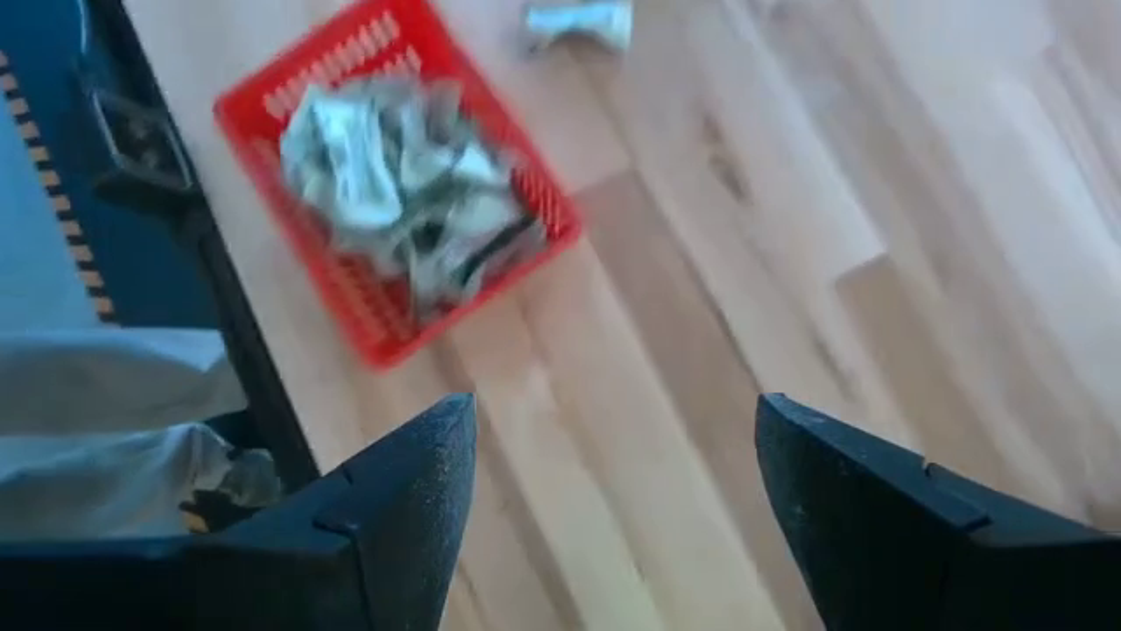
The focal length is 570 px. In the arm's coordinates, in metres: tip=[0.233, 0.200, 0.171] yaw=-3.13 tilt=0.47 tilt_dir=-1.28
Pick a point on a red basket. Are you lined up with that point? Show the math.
Red basket: pixel (387, 35)
Going straight down, the gripper lands at: (640, 384)
Error right in the picture ≈ -0.122 m
Error up in the picture ≈ 0.171 m
Picture right, in the arm's axes = (cos(yaw), sin(yaw)) = (cos(-3.13), sin(-3.13)) = (-1.000, -0.012)
Picture up, in the arm's axes = (-sin(yaw), cos(yaw)) = (0.012, -1.000)
Move = error right × picture right + error up × picture up = -0.122 × (-1.000, -0.012) + 0.171 × (0.012, -1.000) = (0.124, -0.170) m
New position = tip + move = (0.233, 0.200) + (0.124, -0.170) = (0.357, 0.030) m
Length of the move = √(0.124² + (-0.170)²) = 0.210 m
Lined up (within 0.02 m)? 0.210 ≥ 0.02, so no
